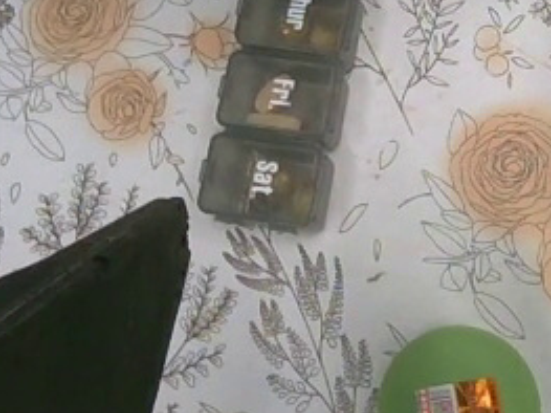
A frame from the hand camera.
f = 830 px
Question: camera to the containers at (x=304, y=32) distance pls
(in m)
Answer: 0.272 metres

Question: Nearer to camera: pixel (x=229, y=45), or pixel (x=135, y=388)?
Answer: pixel (x=135, y=388)

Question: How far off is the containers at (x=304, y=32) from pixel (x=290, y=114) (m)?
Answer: 0.028 metres

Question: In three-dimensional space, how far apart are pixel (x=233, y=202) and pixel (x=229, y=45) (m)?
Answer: 0.065 metres

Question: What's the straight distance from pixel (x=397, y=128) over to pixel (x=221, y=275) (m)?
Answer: 0.078 metres

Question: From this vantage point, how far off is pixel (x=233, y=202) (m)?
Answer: 0.273 metres

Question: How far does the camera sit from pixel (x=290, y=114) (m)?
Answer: 0.270 metres

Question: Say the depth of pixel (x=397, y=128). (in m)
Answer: 0.283 metres

